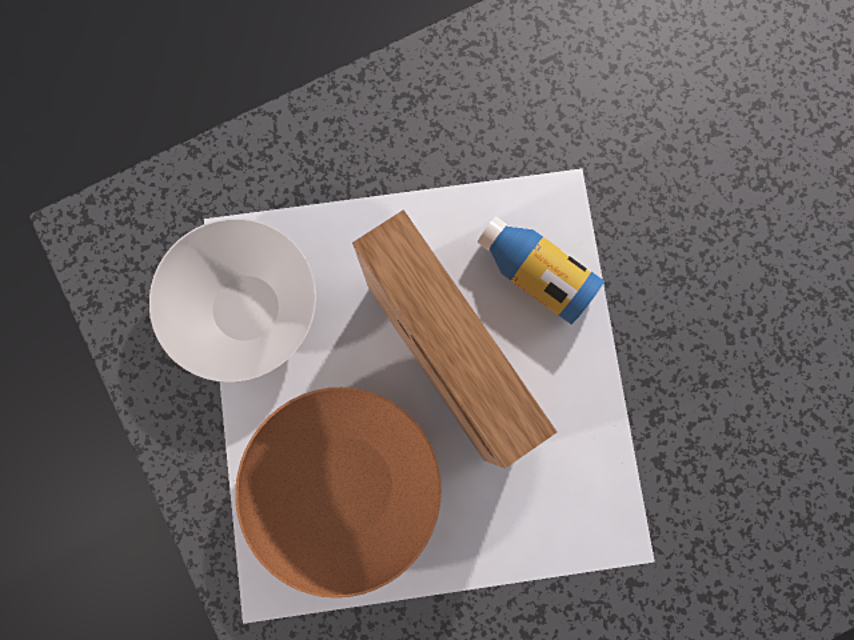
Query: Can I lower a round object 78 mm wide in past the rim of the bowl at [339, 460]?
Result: Yes.
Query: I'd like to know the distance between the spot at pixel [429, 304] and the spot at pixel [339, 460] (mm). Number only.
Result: 218
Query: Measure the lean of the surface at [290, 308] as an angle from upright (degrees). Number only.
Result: 49
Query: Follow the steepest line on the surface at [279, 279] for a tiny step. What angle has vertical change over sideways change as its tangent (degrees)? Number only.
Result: 40
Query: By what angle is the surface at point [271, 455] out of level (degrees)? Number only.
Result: 37
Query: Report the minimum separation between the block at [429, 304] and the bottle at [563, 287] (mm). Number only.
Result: 62
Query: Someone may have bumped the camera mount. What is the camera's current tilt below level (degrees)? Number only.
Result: 81
